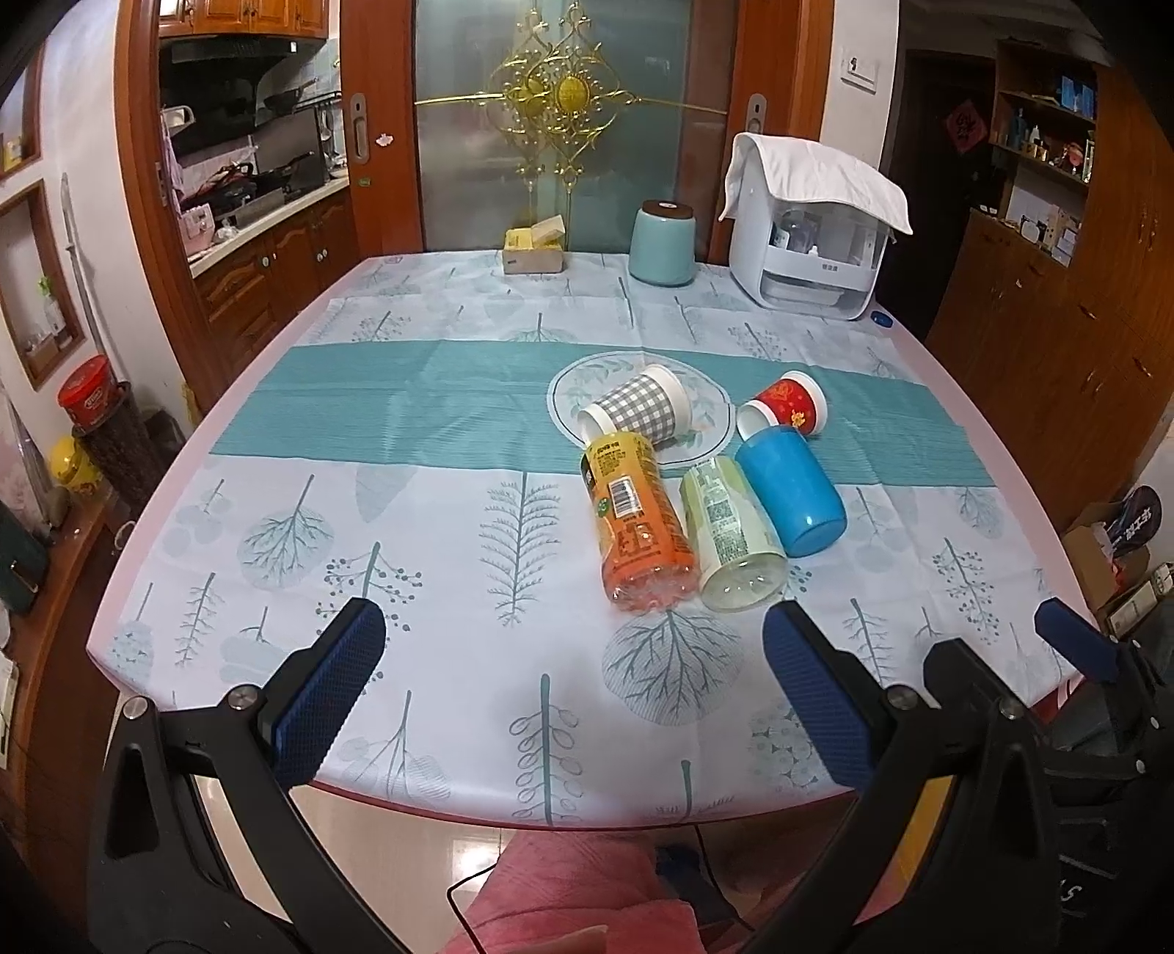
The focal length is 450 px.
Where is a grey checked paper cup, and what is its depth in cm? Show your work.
Position in the image: (643, 409)
Edges: (578, 429), (686, 395)
Apparent size = √((686 - 578)² + (429 - 395)²) = 113 px
True size ≈ 11.2 cm
Depth = focal length · true size / apparent size = 450 · 11.2 / 113 = 44.6 cm
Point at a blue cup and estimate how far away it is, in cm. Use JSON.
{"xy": [791, 490], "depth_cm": 35.8}
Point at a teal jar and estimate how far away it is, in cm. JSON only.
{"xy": [662, 244], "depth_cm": 72.8}
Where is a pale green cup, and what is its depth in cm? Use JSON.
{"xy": [734, 544], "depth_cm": 30.4}
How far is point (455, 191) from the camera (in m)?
0.839
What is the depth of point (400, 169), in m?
0.776
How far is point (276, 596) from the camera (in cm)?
31.7
